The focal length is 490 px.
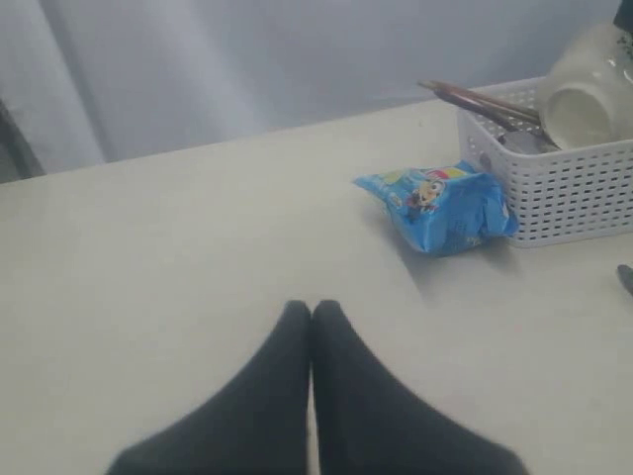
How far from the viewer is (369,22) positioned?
73.4 centimetres

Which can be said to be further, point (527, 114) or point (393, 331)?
point (527, 114)

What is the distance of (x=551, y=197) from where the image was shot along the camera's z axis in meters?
0.390

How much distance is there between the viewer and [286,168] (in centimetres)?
61.7

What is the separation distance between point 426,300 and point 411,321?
2.5cm

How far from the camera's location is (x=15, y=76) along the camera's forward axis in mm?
794

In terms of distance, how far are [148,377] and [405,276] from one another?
0.216 meters

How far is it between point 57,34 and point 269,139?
364mm

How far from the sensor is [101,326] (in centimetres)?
41.6

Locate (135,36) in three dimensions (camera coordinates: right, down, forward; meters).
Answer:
(-0.271, -0.271, 0.741)

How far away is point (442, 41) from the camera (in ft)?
2.487

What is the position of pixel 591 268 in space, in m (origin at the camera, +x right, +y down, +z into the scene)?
(0.220, 0.042, 0.390)

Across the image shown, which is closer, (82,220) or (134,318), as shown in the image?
(134,318)

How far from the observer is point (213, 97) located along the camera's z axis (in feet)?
2.615

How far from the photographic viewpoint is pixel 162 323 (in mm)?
408

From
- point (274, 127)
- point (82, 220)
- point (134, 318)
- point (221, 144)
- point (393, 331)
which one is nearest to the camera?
point (393, 331)

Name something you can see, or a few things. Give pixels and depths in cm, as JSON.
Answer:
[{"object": "bag", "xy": [440, 208], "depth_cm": 38.0}]

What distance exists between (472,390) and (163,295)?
0.271 metres
